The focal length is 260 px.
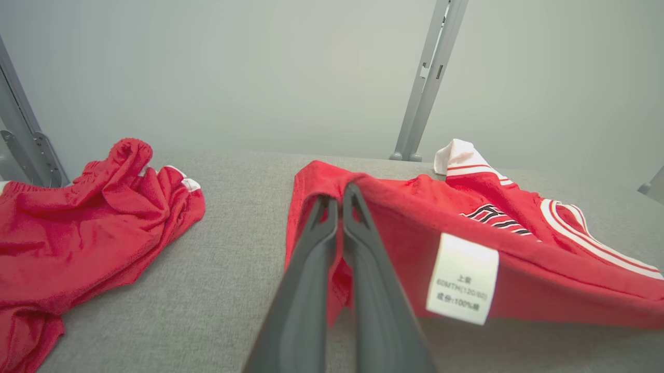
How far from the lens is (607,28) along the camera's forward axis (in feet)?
2.089

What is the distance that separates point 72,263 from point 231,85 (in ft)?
1.766

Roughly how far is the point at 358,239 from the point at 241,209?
239 mm

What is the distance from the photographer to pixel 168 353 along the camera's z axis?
16.7cm

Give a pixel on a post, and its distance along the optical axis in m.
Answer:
(425, 77), 0.674 m

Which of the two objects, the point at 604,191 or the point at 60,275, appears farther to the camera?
the point at 604,191

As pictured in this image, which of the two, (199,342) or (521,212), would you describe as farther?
(521,212)

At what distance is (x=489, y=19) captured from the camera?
61.3 cm

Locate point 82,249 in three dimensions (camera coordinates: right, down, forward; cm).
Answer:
(-20.4, 5.9, 19.9)

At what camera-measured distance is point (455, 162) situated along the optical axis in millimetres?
382

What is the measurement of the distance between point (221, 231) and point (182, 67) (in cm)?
52.1

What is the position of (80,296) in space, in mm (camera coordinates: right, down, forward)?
(-182, 86, 173)

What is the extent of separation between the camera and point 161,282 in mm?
207

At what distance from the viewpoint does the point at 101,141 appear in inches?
25.87

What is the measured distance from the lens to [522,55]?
0.662 m

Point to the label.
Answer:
(461, 279)

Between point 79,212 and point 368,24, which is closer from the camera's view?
point 79,212

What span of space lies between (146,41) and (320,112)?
0.432 metres

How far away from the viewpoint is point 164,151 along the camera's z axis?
405 mm
